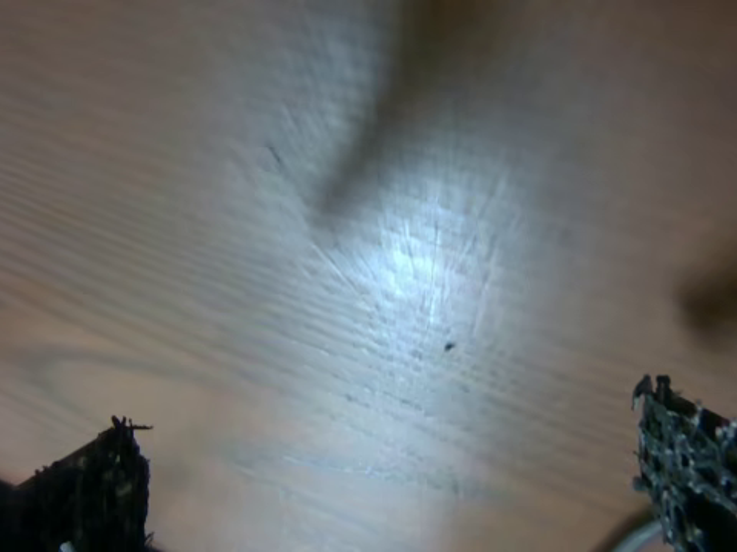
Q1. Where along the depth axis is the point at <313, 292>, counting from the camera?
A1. 125 mm

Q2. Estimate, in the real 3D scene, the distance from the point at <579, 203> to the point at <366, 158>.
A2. 41 mm

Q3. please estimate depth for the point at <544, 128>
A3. 84 mm

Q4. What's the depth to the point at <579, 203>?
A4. 90 mm

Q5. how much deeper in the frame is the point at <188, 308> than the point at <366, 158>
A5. 48 mm

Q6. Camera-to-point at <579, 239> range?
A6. 94 mm

